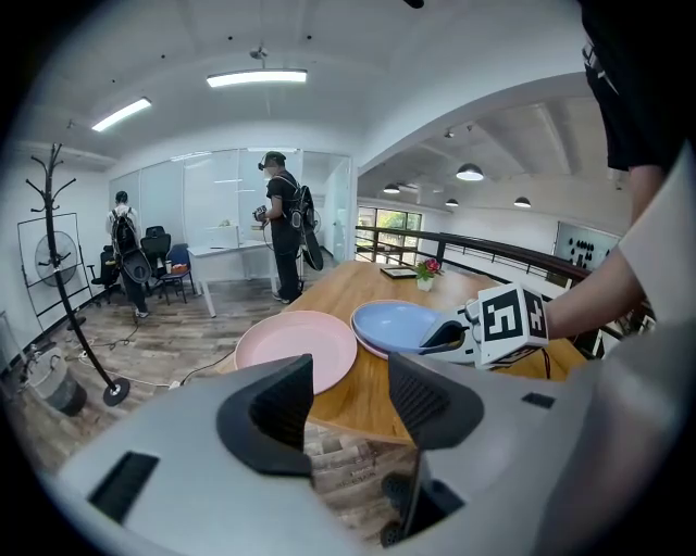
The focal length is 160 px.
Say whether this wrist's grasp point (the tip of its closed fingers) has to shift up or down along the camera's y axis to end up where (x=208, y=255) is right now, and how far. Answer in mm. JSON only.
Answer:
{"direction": "up", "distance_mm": 285}

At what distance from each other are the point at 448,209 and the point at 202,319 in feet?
24.328

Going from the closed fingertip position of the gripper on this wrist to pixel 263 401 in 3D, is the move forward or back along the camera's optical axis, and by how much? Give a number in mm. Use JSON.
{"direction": "back", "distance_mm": 52}

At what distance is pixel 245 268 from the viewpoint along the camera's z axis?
8.569 ft

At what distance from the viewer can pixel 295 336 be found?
36.9 centimetres

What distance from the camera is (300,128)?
2.153 meters

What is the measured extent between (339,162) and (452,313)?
350.4cm

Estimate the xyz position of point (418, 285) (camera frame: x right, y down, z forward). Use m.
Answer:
(0.300, 0.031, 0.678)

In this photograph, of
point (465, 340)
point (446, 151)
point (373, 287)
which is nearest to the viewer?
point (465, 340)

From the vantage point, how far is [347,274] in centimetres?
83.7

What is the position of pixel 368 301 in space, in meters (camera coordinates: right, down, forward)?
(0.067, 0.082, 0.565)

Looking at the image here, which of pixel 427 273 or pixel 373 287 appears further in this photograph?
pixel 373 287

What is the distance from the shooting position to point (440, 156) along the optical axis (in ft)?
11.692

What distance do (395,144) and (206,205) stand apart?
3040 mm

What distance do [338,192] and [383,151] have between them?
57.21 inches

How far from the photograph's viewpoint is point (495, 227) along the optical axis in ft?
14.391

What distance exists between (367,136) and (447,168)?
3.409m

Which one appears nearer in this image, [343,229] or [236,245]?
[236,245]

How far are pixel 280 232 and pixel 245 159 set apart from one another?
6.232 ft

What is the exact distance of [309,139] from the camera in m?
2.271

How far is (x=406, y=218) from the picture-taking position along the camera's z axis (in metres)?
5.859

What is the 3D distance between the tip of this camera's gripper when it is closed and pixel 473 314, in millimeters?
180

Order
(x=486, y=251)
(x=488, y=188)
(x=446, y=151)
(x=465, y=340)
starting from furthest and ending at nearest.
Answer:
(x=488, y=188), (x=446, y=151), (x=486, y=251), (x=465, y=340)

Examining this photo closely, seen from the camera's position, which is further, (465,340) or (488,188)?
(488,188)

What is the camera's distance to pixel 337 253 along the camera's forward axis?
372.7 centimetres

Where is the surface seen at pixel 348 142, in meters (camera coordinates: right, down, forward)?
(-0.006, -2.448, 2.467)

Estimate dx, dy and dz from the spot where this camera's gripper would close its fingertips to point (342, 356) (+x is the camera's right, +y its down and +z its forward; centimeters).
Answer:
(-2.2, 10.6, 20.1)
